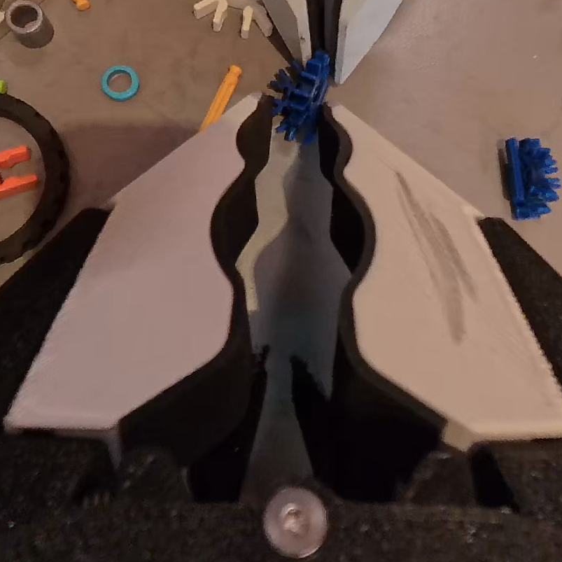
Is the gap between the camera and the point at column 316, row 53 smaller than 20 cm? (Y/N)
Y

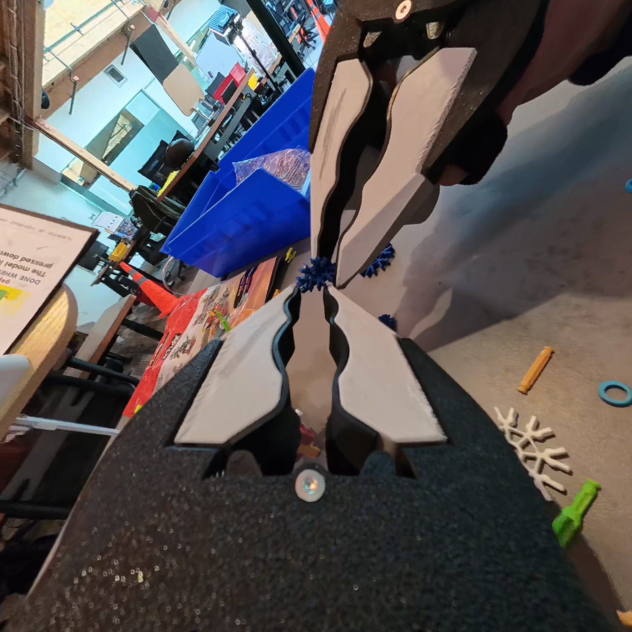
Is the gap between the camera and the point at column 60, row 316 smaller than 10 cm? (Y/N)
N

